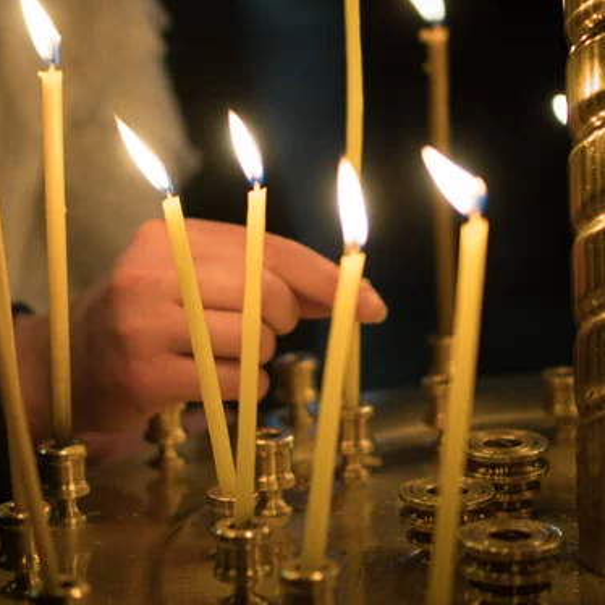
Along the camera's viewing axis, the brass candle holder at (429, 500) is 63.1 centimeters out.
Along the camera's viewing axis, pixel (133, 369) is 87.7 centimeters out.
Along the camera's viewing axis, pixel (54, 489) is 70.8 centimeters out.
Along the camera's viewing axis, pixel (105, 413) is 92.0 centimeters out.
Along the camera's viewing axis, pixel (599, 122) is 62.4 centimeters out.
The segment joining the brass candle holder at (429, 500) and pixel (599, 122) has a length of 15.6 centimeters.
